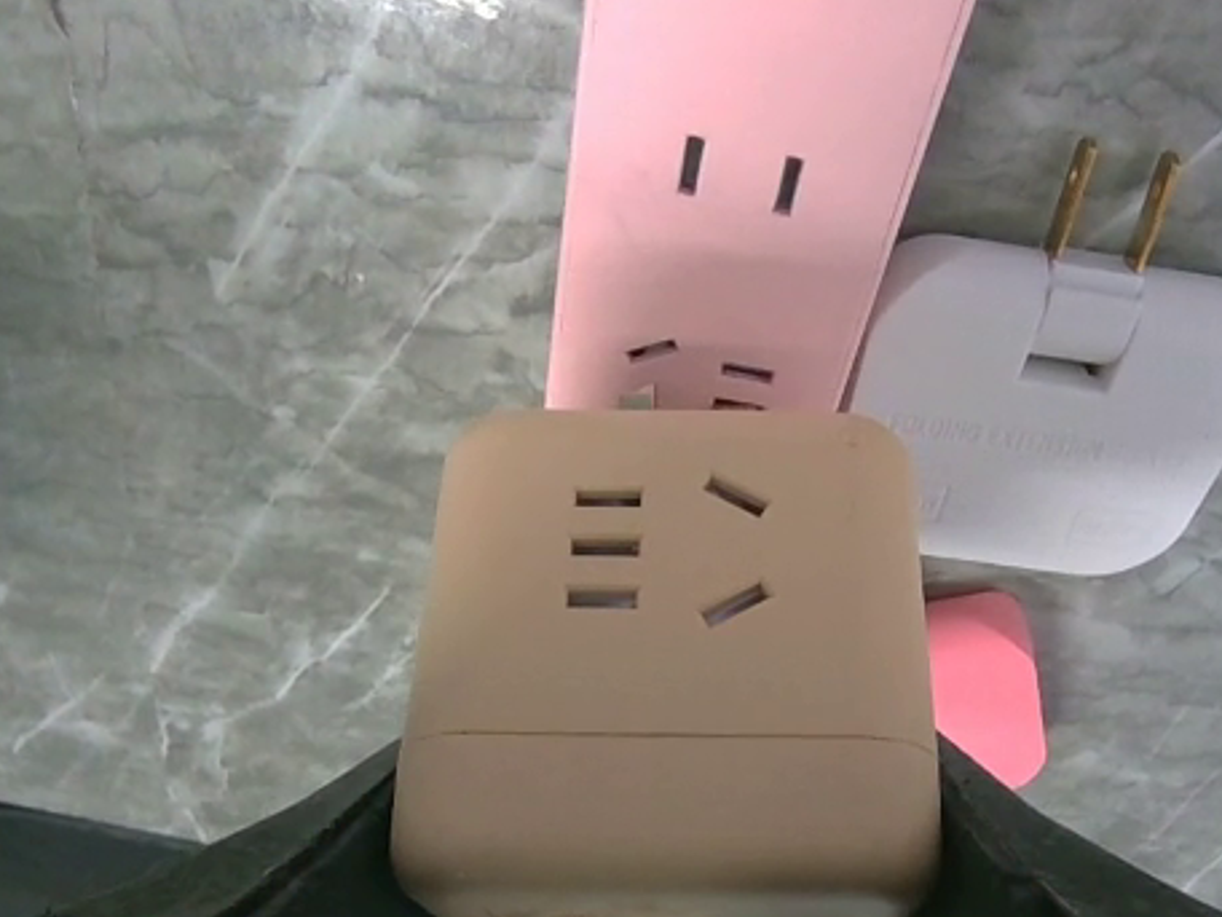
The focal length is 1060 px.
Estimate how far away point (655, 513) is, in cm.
11.8
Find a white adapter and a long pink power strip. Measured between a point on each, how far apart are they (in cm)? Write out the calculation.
White adapter: at (1073, 398), depth ≈ 16.8 cm
Long pink power strip: at (757, 111), depth ≈ 12.8 cm
Gap across the image ≈ 5.9 cm
Depth gap = 16.8 − 12.8 = 4.0 cm
Distance = √(gap across the image² + depth gap²) = √(5.9² + 4.0²) = 7.1 cm
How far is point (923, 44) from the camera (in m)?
0.122
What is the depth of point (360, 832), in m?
0.105
